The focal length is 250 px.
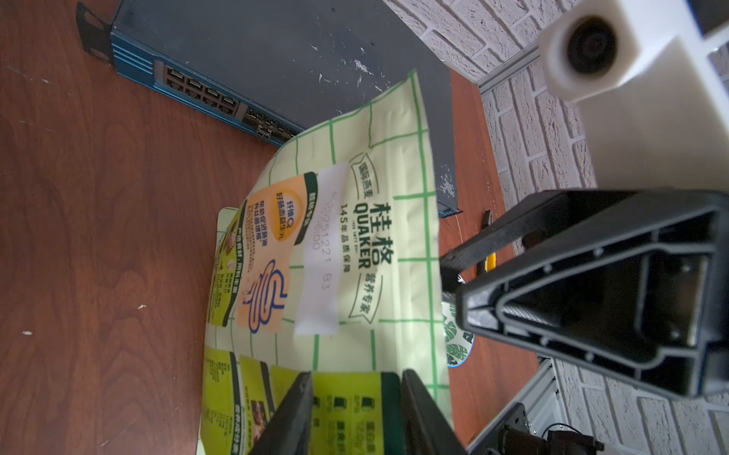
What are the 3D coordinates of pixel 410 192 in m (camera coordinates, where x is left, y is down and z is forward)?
(-0.021, -0.016, 0.104)

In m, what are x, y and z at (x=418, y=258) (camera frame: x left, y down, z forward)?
(-0.023, 0.009, 0.101)

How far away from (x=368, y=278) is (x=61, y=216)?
230 millimetres

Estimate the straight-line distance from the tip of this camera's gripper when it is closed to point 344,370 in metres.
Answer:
0.008

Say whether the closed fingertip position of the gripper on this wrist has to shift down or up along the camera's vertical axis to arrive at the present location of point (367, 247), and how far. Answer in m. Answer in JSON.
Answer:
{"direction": "up", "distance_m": 0.045}

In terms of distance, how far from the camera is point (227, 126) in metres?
0.262

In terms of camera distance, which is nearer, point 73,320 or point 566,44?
point 566,44

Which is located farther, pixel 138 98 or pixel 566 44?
pixel 138 98

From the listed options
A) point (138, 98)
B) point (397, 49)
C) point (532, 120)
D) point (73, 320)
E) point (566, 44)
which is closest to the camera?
point (566, 44)

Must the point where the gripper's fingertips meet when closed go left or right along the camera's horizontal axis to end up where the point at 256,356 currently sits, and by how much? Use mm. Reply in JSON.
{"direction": "left", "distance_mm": 54}

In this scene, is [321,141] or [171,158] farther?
[171,158]

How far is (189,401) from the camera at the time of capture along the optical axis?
0.205 m

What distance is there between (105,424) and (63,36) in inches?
10.77

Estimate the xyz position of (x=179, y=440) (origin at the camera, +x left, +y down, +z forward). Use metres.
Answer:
(0.139, 0.149, 0.197)

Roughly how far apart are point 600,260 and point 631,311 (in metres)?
0.028

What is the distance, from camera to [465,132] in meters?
0.605

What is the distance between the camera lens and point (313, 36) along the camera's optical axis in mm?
300

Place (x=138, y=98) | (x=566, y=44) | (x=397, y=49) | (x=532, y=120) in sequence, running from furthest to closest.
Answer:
(x=532, y=120) → (x=397, y=49) → (x=138, y=98) → (x=566, y=44)

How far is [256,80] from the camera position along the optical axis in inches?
9.68

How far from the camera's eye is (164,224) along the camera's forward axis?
8.51 inches

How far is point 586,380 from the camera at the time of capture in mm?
587

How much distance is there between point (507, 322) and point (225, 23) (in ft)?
1.030

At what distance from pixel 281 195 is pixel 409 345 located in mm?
101

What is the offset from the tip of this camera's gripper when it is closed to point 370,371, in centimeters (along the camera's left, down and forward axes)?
(-0.4, -0.1, 0.3)

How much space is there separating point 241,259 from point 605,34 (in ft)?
0.661

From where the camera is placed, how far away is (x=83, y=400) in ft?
0.562

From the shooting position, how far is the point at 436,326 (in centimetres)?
9.8
